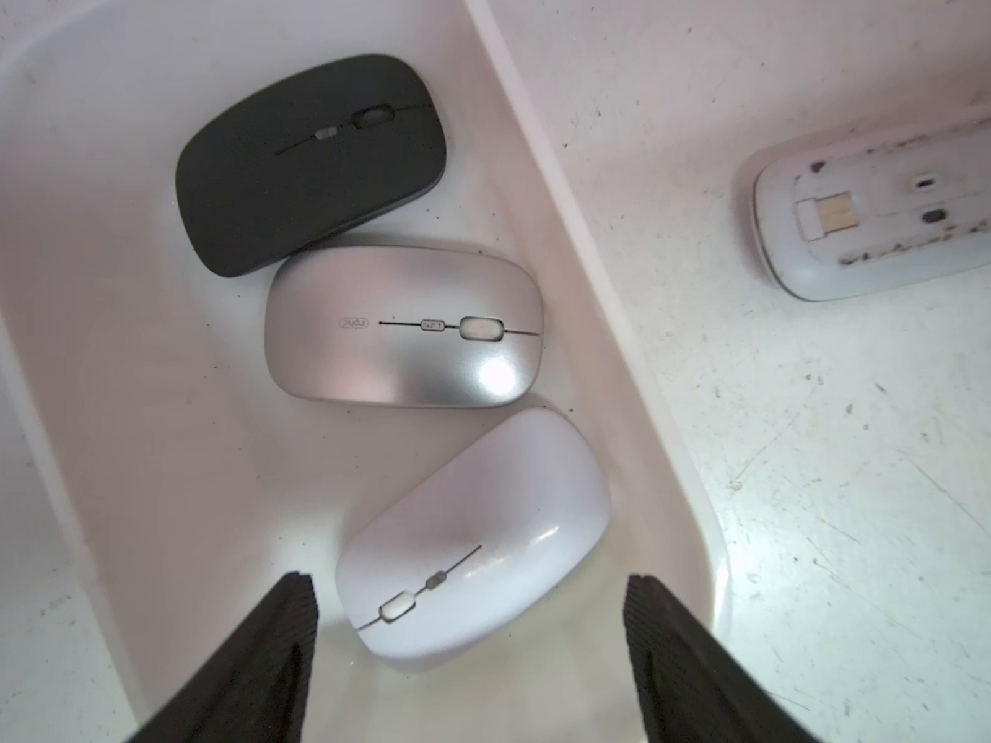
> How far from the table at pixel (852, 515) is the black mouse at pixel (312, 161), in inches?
Best guess: 10.0in.
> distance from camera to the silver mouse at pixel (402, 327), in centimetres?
15.3cm.
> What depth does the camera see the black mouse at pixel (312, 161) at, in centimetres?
Roughly 15.8cm from the viewpoint.
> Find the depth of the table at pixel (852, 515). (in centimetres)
It's roughly 17.0cm from the lens.
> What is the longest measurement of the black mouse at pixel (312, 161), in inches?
I make the black mouse at pixel (312, 161) about 4.3in.
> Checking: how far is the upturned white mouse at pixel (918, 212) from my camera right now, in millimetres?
149mm.
